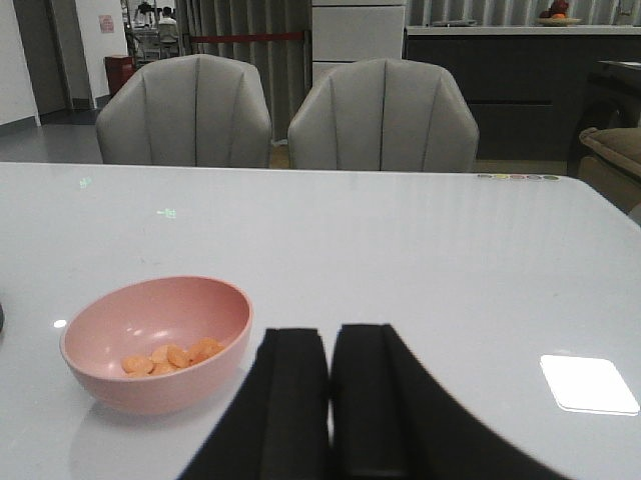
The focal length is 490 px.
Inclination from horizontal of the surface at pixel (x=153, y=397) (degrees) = 76
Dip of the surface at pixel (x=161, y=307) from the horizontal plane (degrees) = 57
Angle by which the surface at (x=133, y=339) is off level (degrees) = 51
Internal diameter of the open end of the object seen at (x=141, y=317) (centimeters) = 12.6
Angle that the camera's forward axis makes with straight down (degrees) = 66
